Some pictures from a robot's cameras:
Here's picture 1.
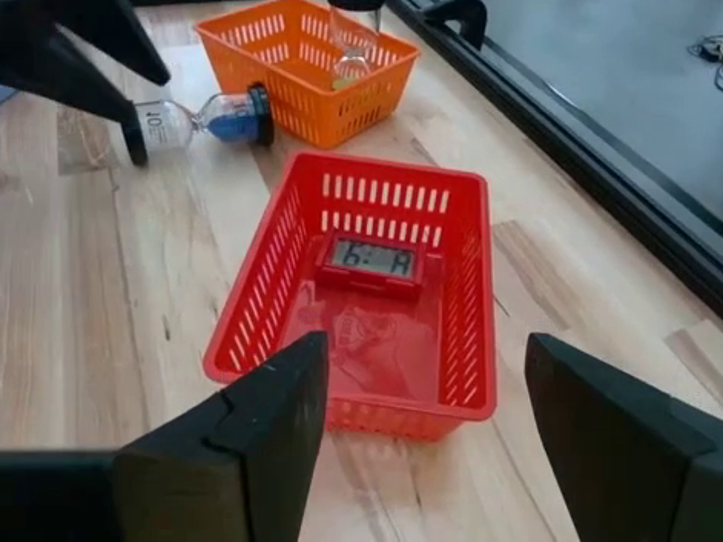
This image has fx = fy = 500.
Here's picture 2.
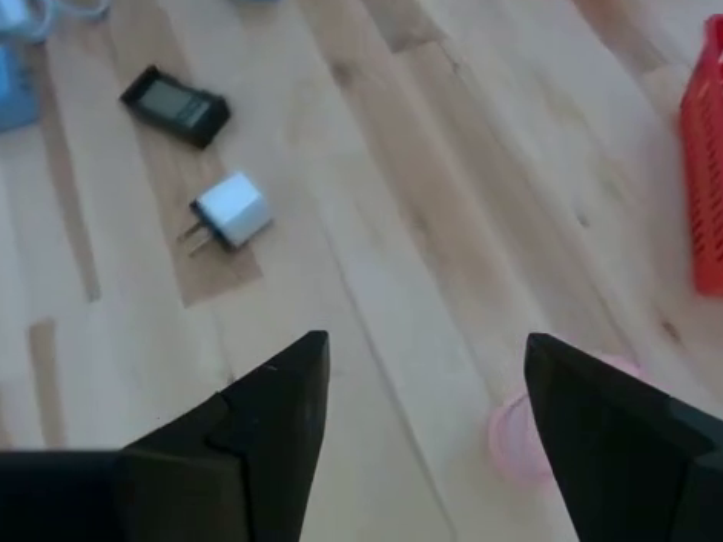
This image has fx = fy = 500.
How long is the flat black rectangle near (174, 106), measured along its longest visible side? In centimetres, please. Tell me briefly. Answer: Probably 6.7 cm.
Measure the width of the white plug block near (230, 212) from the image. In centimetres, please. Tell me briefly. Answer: Roughly 3.4 cm.
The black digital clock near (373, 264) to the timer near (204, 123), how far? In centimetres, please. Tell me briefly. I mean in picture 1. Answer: approx 18.7 cm
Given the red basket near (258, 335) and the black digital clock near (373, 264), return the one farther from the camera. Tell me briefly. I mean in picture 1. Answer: My answer is the black digital clock.
